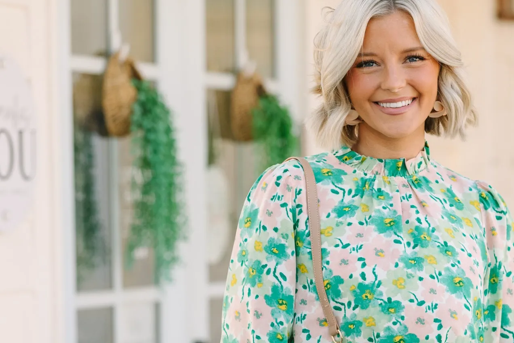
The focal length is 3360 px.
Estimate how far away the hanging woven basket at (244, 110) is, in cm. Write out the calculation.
Endpoints: (253, 72), (235, 140)
Actual span ≈ 20.5 cm
Apparent span = √((253 − 235)² + (140 − 72)²) = 70 px
Depth = focal length × actual span ÷ apparent span = 3360 × 20.5 ÷ 70 = 984.0 cm
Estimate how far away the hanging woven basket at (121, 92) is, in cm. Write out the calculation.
Endpoints: (126, 52), (109, 136)
Actual span ≈ 21.2 cm
Apparent span = √((126 − 109)² + (136 − 52)²) = 86 px
Depth = focal length × actual span ÷ apparent span = 3360 × 21.2 ÷ 86 = 828.3 cm
